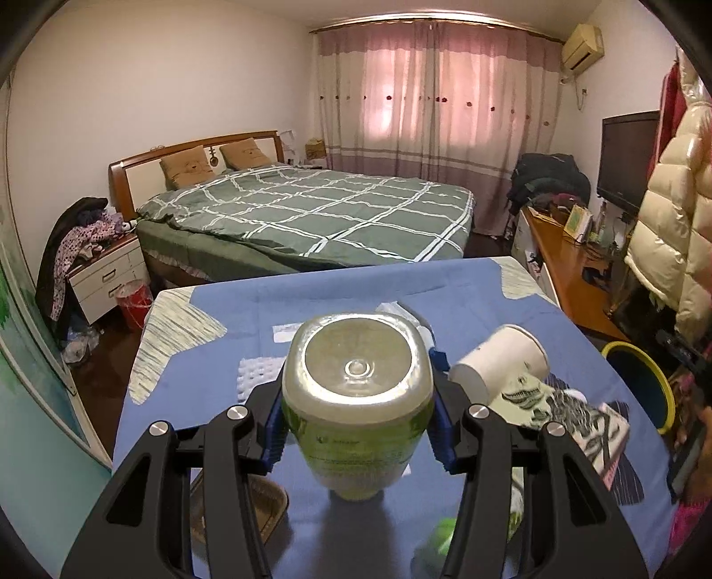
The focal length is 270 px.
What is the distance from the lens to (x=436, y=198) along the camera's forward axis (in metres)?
1.66

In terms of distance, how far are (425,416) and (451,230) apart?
1.20 meters

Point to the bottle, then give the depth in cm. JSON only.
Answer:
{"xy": [358, 401], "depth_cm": 7.4}

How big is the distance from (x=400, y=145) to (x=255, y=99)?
1.70 metres

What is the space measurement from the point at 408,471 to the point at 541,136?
3259 millimetres

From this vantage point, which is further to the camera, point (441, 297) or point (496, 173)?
point (496, 173)

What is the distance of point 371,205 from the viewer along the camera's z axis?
1.47 meters

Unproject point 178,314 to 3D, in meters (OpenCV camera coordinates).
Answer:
(-0.232, 0.027, 0.310)

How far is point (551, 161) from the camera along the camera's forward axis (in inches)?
75.08

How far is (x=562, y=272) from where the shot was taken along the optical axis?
876 mm

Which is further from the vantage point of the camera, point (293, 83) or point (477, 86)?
point (293, 83)

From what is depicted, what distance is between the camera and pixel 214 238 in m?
1.14

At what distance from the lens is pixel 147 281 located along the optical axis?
1489 millimetres

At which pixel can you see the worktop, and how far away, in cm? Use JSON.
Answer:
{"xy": [223, 356], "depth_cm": 27.4}

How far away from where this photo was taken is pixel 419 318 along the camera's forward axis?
31.5 centimetres

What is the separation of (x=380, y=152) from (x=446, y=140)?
0.79m

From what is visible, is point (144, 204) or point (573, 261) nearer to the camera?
point (573, 261)

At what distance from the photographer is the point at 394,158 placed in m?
2.87

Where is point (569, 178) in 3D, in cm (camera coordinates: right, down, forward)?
(185.4, -98.6, 163.7)
